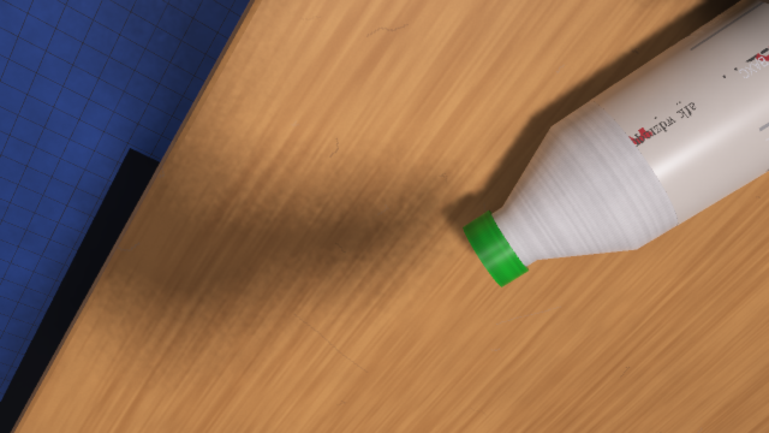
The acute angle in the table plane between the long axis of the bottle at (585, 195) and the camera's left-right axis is 35°.
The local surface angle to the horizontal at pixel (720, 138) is 20°.
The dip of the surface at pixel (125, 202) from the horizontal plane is 90°.
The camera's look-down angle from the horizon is 58°.
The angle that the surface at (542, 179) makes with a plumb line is 15°.
